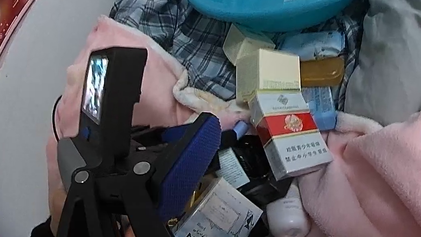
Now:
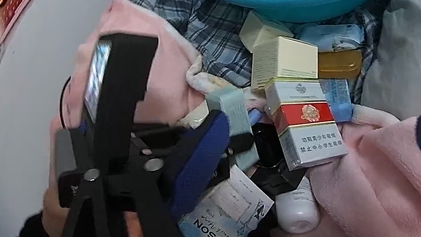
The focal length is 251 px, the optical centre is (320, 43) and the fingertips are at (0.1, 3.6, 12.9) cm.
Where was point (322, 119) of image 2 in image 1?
[305, 129]
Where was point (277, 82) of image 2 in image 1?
[259, 94]
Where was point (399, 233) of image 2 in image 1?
out of view
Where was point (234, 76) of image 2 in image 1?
[220, 89]
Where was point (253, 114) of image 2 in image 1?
[239, 126]
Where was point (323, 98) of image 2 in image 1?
[305, 107]
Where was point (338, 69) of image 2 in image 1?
[321, 78]
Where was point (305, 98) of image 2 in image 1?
[287, 109]
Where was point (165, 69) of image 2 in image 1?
[153, 85]
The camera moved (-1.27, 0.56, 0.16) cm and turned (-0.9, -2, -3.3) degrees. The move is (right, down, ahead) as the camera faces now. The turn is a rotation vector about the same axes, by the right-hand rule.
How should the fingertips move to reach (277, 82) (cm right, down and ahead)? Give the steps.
Match in image 1: (259, 94)
Lens distortion: too large to triangulate
Depth by eye ≈ 23.2 cm
Right of the camera = (x - centre x) × depth / focal length = (277 - 320) × 23.2 / 251 = -4.0 cm
Down from the camera = (y - centre y) × depth / focal length = (82 - 43) × 23.2 / 251 = 3.6 cm
Offset = (right, down, depth) - fingertips = (-4.0, 3.6, 23.2) - (0.1, 3.6, 12.9) = (-4.1, 0.0, 10.3) cm
Between the fingers? no
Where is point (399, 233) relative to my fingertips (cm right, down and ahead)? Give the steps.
Match in image 1: out of view, so can't triangulate
Depth by eye ≈ 11.8 cm
Right of the camera ≈ 4.9 cm
Down from the camera ≈ 11.8 cm
Offset = (right, down, depth) - fingertips = (4.9, 11.8, 11.8) - (0.1, 3.6, 12.9) = (4.8, 8.2, -1.1) cm
Between the fingers? no
